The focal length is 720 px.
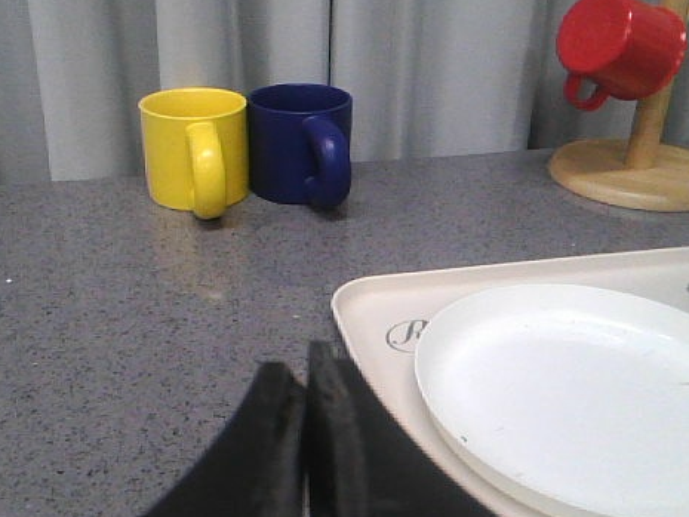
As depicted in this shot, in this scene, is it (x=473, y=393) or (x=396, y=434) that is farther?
(x=473, y=393)

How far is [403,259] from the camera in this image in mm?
528

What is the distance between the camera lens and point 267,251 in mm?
535

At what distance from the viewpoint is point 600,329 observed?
1.447 feet

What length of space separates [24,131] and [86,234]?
0.170 meters

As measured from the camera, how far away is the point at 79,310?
1.507ft

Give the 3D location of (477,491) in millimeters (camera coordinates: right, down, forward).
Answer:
(59, 104, 333)

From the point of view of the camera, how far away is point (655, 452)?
14.06 inches

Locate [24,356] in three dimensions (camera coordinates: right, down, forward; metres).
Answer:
(-0.186, 0.057, 0.415)

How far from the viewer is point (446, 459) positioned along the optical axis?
35.1 cm

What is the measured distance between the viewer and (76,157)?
64.6 cm

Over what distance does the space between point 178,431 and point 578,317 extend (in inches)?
9.64

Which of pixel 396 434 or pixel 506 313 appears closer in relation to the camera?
pixel 396 434

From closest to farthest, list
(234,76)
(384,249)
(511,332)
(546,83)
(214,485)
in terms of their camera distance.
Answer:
(214,485) → (511,332) → (384,249) → (234,76) → (546,83)

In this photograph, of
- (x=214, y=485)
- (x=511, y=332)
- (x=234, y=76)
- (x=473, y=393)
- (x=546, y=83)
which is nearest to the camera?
(x=214, y=485)

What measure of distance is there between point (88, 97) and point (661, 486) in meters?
0.526

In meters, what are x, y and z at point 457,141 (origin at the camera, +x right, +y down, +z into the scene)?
(0.110, -0.114, 0.715)

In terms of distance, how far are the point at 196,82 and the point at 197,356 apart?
0.310 meters

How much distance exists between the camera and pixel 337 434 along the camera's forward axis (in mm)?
92

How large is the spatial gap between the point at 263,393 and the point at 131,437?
280 millimetres

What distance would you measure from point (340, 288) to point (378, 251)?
82 millimetres

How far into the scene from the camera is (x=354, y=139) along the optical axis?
0.692m

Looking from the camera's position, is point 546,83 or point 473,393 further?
point 546,83
